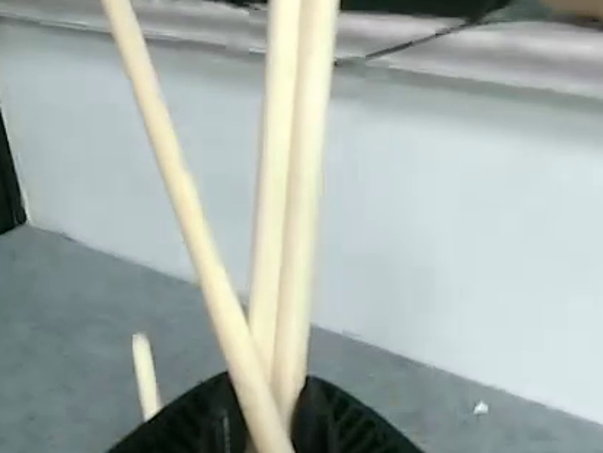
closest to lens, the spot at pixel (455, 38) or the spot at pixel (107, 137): The spot at pixel (455, 38).
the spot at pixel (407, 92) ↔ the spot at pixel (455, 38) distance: 6.4 cm.
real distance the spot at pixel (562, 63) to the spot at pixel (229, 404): 30.2 cm.
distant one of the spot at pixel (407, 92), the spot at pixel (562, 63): The spot at pixel (407, 92).
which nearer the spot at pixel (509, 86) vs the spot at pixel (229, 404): The spot at pixel (229, 404).
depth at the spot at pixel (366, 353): 54.7 cm.
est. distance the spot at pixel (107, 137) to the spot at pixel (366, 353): 30.3 cm.
